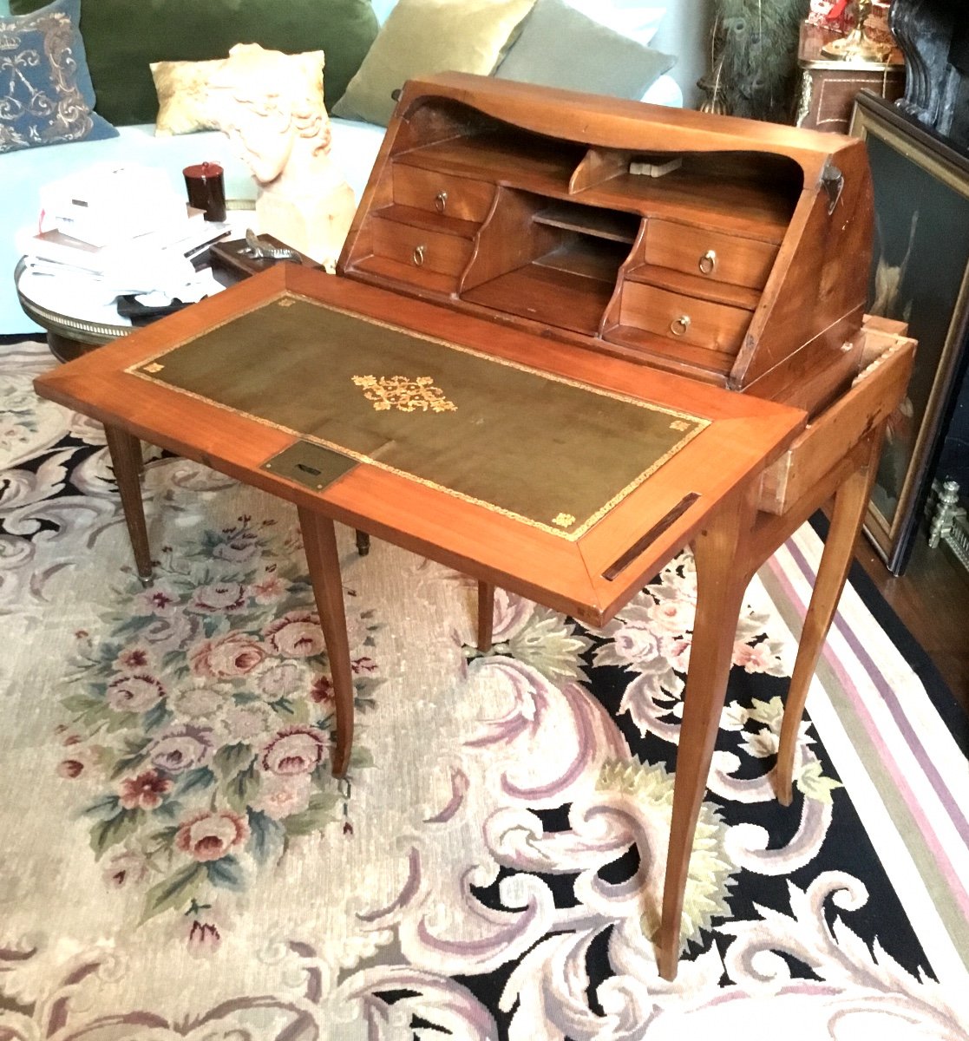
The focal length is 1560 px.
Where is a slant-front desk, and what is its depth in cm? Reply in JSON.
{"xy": [548, 375], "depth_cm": 170.4}
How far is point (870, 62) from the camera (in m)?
2.728
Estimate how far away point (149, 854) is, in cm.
204.9
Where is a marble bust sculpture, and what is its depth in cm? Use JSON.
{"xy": [286, 146], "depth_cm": 232.6}
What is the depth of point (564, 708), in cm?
228.5
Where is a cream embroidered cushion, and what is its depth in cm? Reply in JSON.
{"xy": [197, 93], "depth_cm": 360.1}
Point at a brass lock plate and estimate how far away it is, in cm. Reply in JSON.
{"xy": [309, 464], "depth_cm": 155.6}
